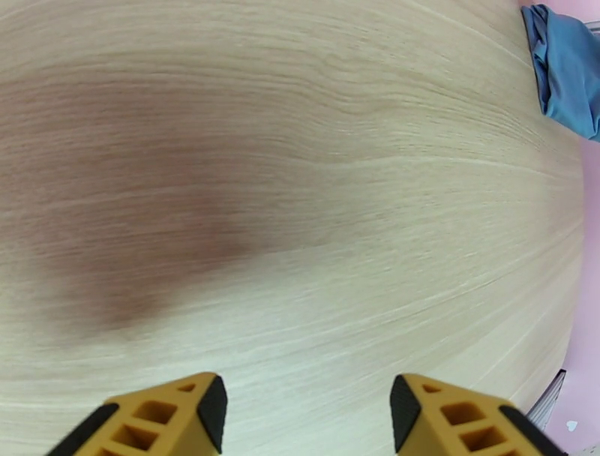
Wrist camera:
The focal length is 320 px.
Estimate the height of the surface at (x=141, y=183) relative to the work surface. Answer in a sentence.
The surface at (x=141, y=183) is 0.0cm above the work surface.

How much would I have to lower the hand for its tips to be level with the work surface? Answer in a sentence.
To bring its tips level with the work surface, the hand must descend 4.9cm.

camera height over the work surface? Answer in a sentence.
The camera is 12.5cm above the work surface.

